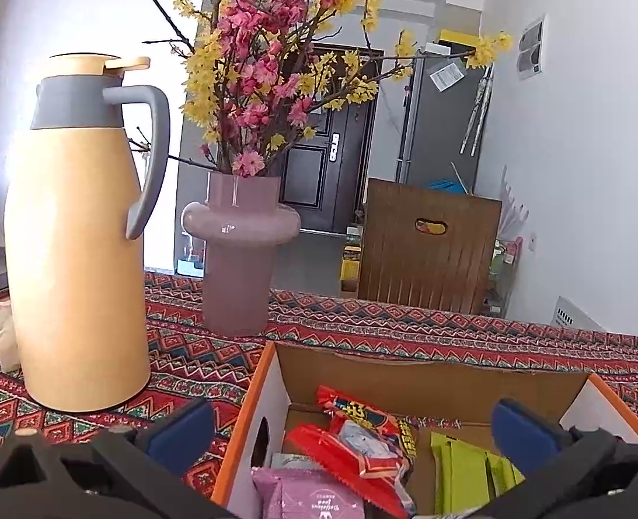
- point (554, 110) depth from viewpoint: 1.73 meters.
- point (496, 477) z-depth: 0.29 meters.
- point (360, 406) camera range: 0.36 meters.
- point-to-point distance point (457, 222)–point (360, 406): 0.95 meters.
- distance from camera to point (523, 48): 2.11 meters.
